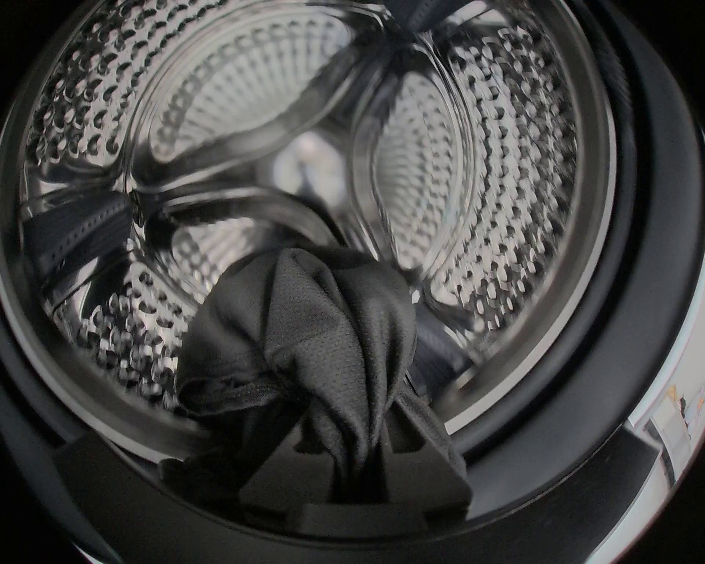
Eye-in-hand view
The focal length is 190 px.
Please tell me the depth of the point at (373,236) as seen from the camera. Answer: That's 9.7 inches.
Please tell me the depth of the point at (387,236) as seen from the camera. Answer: That's 10.2 inches.
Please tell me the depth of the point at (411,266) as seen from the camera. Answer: That's 11.8 inches.
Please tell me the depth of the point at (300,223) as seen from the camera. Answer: That's 8.4 inches.
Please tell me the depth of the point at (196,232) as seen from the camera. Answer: That's 7.6 inches.
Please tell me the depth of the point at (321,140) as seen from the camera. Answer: That's 6.7 inches.
